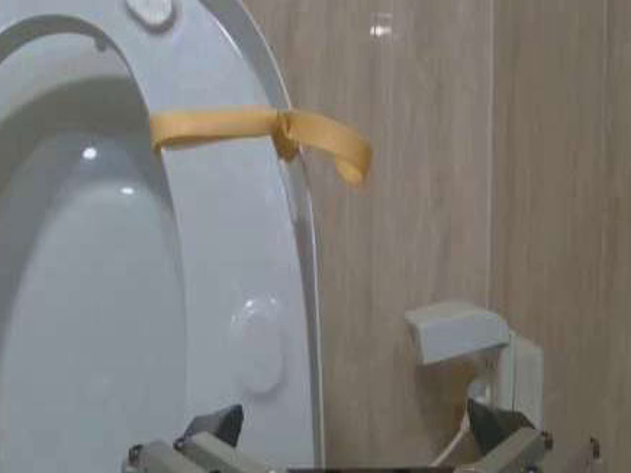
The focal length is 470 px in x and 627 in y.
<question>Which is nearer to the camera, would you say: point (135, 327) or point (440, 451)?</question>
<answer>Point (135, 327)</answer>
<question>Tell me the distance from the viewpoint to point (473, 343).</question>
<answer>562 mm</answer>
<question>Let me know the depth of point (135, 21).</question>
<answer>364 mm</answer>
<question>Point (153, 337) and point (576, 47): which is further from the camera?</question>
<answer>Point (576, 47)</answer>
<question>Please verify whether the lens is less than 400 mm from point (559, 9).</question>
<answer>No</answer>
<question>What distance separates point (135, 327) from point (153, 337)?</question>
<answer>16 mm</answer>
